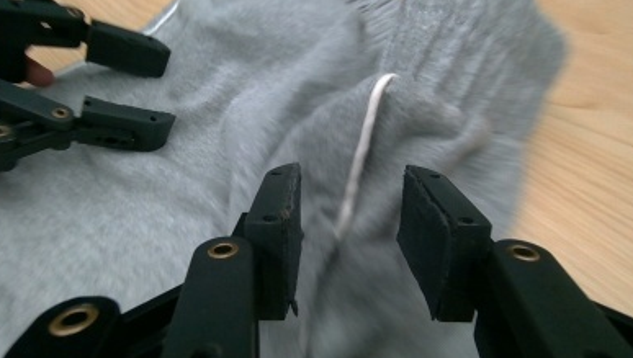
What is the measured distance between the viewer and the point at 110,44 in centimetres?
18.8

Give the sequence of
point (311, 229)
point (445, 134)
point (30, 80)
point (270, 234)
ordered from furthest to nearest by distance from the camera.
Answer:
point (30, 80)
point (445, 134)
point (311, 229)
point (270, 234)

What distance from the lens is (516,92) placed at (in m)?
0.17

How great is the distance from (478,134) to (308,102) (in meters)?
0.08

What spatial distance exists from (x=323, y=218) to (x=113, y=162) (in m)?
0.11

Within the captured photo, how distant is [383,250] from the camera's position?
0.13 m

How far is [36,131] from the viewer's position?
0.14 meters

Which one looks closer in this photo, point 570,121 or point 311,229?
point 311,229

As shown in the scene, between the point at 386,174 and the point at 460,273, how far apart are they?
82mm

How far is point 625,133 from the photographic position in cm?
16.5

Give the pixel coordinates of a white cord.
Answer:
[362,159]

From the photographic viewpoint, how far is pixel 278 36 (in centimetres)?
20.6

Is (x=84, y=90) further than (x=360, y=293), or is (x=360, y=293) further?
(x=84, y=90)

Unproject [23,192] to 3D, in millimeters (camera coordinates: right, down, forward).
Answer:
(-143, 6, 174)

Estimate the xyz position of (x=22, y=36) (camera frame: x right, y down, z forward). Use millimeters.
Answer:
(-137, -66, 168)

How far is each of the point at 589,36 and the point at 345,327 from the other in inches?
8.39

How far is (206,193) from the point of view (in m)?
0.17

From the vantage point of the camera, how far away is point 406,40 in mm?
189
